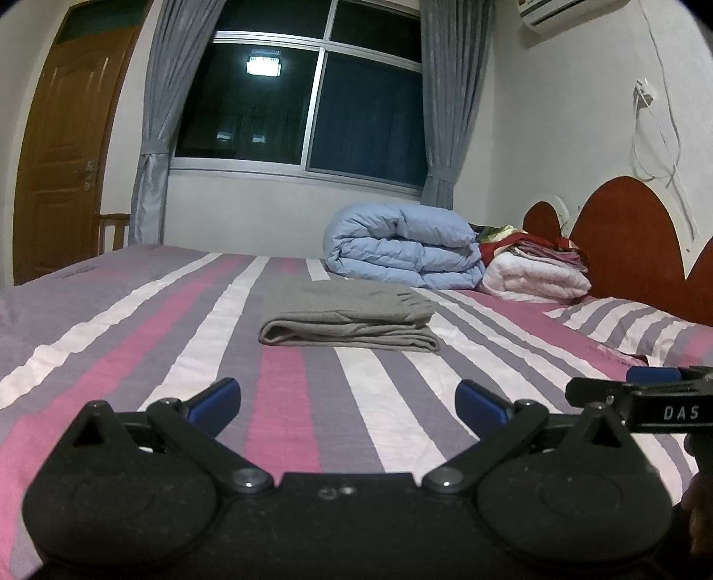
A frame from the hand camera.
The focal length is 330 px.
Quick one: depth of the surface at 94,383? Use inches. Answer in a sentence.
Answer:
Relative to the camera, the surface at 94,383 sits at a depth of 10.3 in.
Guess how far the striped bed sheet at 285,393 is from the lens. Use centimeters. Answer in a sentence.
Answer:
The distance from the camera to the striped bed sheet at 285,393 is 32.8 cm.
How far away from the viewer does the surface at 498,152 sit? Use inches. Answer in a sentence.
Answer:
From where the picture was taken, the surface at 498,152 is about 75.4 in away.
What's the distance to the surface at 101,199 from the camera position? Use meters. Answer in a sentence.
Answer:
Relative to the camera, the surface at 101,199 sits at a depth of 1.494 m.
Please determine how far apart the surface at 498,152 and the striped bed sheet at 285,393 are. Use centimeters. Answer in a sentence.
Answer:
Going straight from the surface at 498,152 to the striped bed sheet at 285,393 covers 221.3 cm.
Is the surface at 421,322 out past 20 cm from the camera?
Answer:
yes
